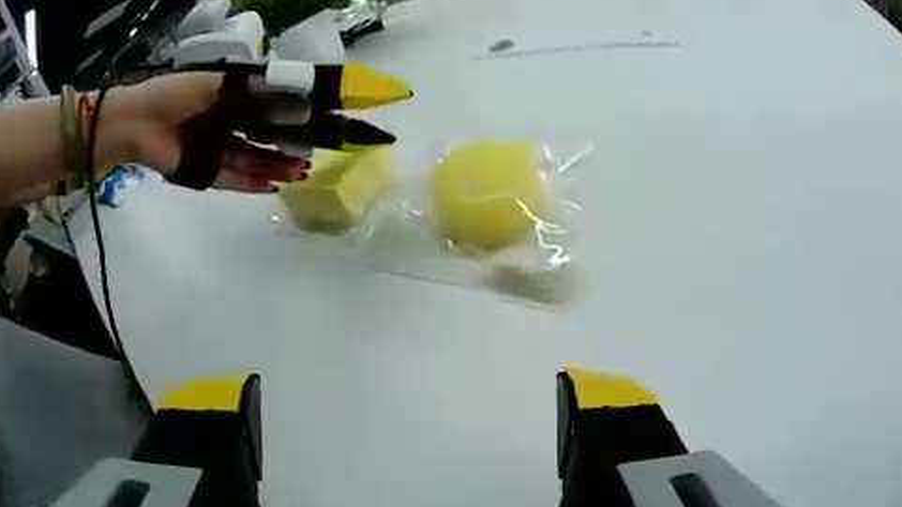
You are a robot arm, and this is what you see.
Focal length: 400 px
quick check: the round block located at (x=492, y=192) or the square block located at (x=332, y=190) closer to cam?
The round block
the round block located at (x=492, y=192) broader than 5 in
No
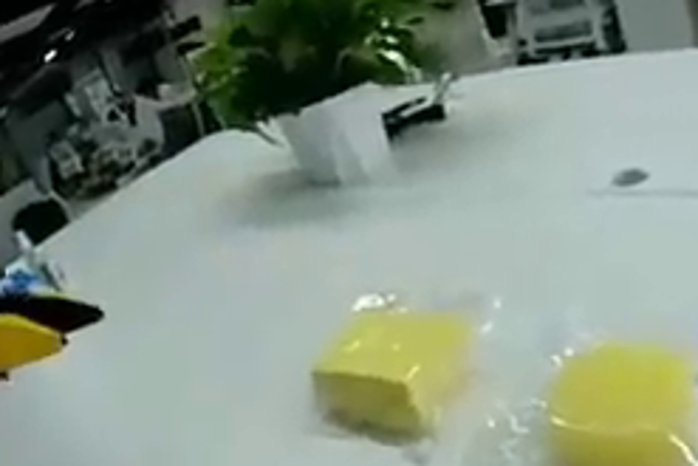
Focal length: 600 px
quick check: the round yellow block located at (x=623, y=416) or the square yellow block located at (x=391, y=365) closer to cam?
The round yellow block
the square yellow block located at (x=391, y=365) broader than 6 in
No
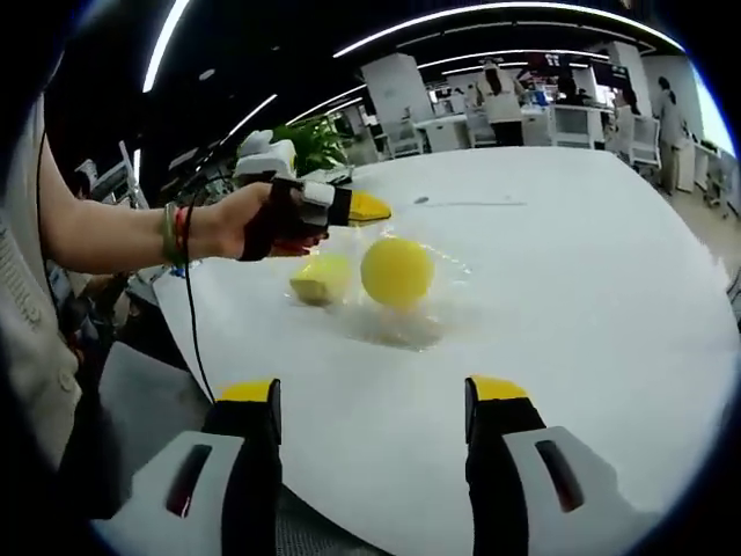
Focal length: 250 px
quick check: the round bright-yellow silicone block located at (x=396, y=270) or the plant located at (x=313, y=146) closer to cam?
The round bright-yellow silicone block
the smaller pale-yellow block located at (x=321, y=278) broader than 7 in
No
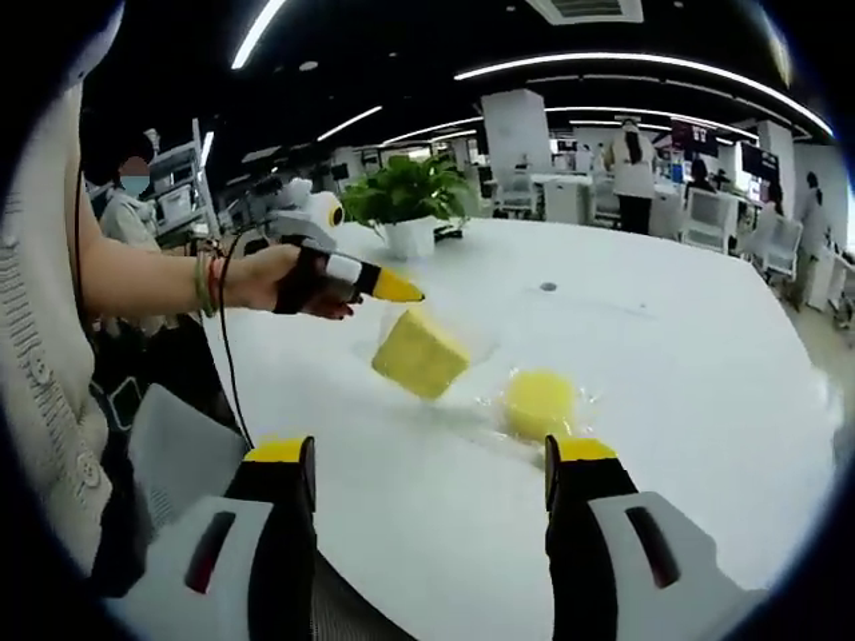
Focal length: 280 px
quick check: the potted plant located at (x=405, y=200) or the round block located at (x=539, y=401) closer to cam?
The round block
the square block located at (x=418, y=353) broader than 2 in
Yes
